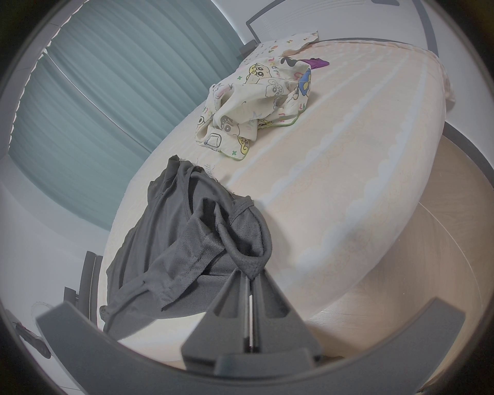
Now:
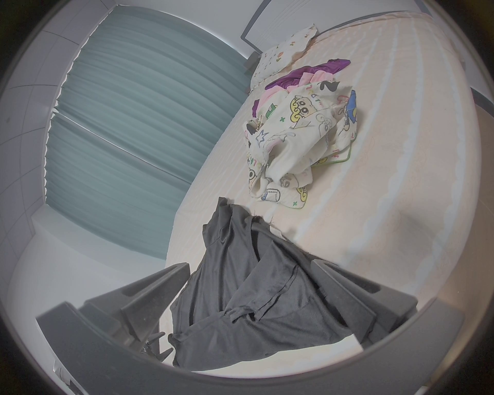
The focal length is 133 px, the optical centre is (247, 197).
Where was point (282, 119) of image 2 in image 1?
[239, 77]
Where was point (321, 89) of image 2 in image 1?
[281, 62]
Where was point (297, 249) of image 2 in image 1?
[225, 189]
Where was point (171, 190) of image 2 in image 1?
[130, 157]
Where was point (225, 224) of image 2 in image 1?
[170, 177]
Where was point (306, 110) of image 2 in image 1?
[262, 74]
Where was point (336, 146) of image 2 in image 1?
[283, 111]
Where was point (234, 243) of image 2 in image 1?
[174, 193]
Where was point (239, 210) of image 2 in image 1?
[186, 163]
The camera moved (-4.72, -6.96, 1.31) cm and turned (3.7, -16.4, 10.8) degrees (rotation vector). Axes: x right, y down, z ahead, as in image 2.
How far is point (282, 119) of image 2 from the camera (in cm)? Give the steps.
Match in image 1: (239, 77)
Lens distortion: too large to triangulate
Depth ≈ 17.3 cm
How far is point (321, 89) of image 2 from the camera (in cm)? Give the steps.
Match in image 1: (281, 62)
Lens distortion: too large to triangulate
Depth ≈ 14.5 cm
